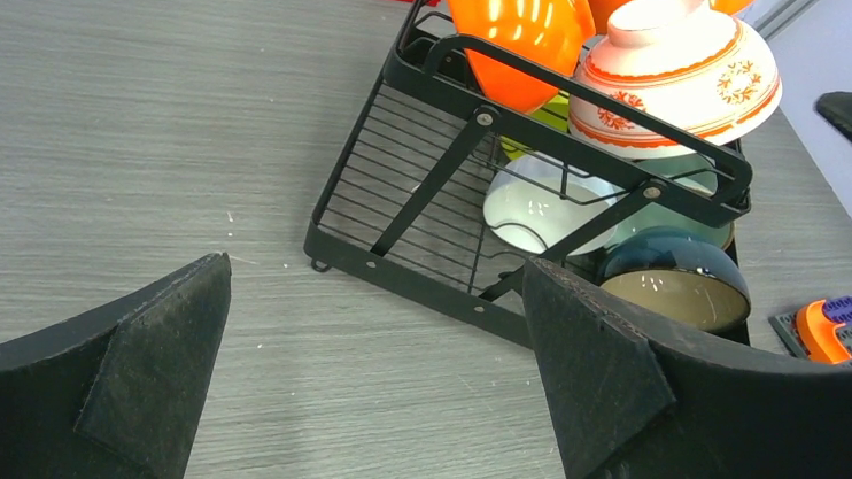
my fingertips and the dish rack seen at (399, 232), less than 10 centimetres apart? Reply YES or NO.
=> NO
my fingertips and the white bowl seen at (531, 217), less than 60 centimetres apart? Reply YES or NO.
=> YES
